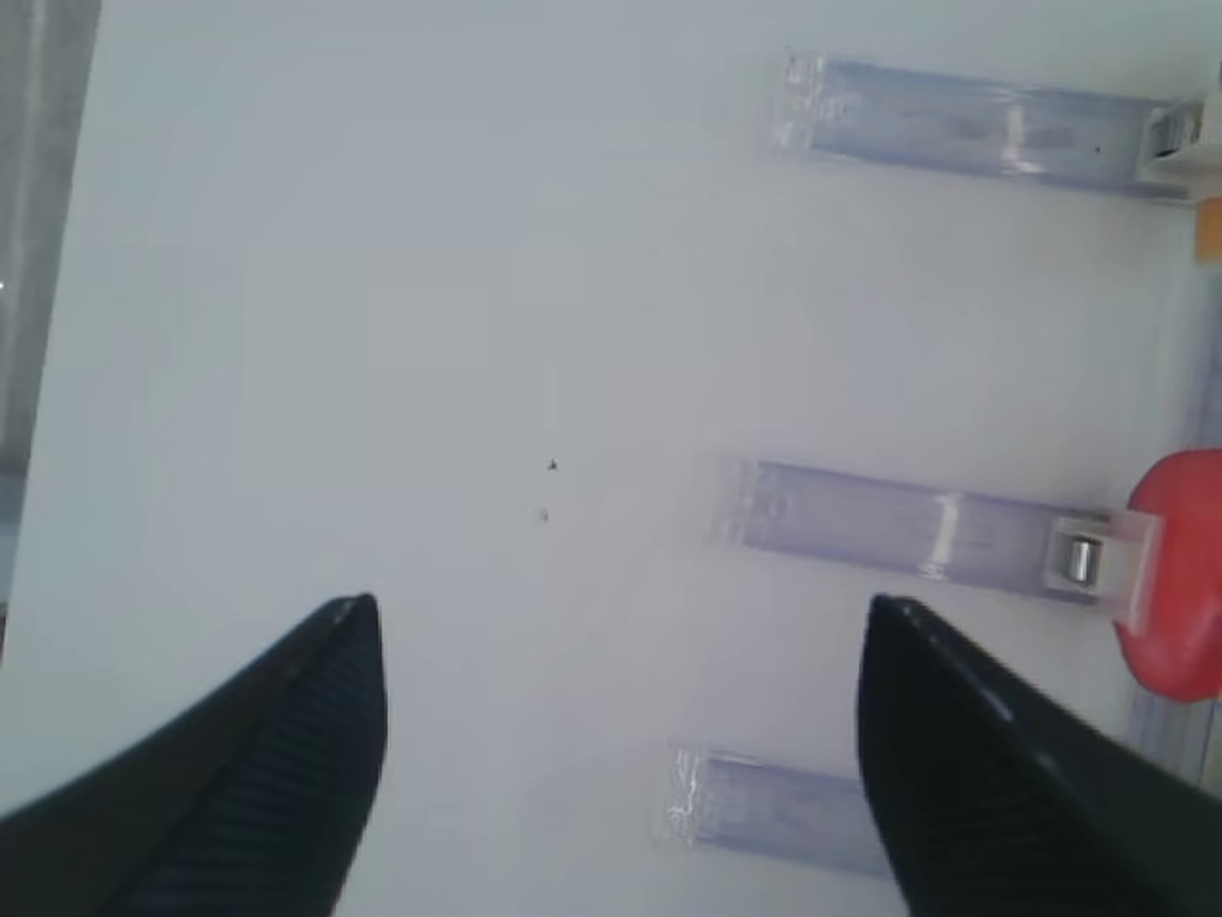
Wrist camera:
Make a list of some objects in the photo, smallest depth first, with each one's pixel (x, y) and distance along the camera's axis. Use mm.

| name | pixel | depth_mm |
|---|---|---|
| red object | [1177, 656] | 289 |
| clear plastic holder | [1077, 556] | 328 |
| clear plastic holder | [827, 106] | 358 |
| clear plastic holder | [713, 797] | 361 |

